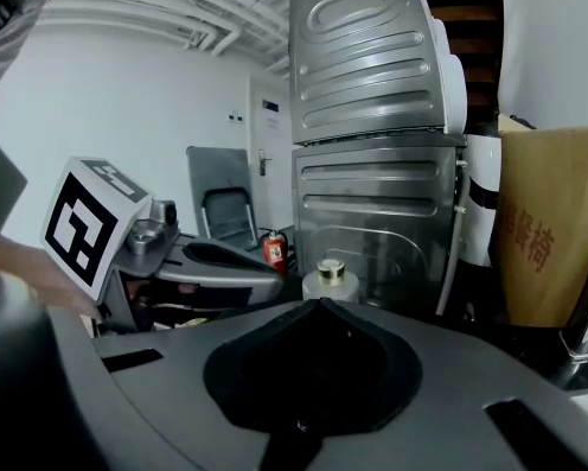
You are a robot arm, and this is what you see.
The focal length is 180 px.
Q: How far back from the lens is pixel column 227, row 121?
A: about 1.667 m
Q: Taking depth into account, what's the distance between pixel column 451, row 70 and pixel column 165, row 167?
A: about 1.894 m
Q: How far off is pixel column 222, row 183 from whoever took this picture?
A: about 1.619 m
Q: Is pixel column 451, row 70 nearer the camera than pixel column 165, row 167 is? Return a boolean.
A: true
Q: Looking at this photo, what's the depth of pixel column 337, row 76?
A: about 0.387 m
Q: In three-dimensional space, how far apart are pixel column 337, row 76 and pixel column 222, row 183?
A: about 1.472 m
